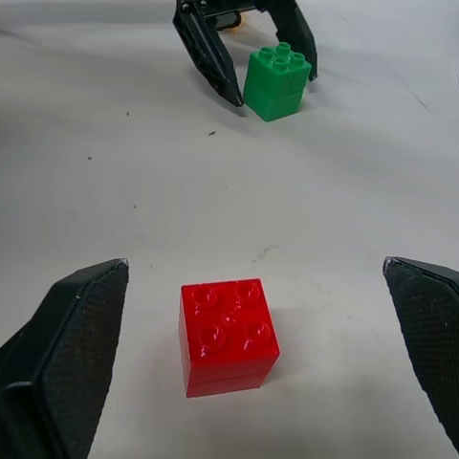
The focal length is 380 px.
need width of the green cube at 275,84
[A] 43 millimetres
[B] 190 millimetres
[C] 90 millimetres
[A] 43 millimetres

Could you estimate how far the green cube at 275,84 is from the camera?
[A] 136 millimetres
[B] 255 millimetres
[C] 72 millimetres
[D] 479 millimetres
[B] 255 millimetres

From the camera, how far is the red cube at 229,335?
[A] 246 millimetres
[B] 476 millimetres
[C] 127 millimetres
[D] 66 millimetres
[C] 127 millimetres

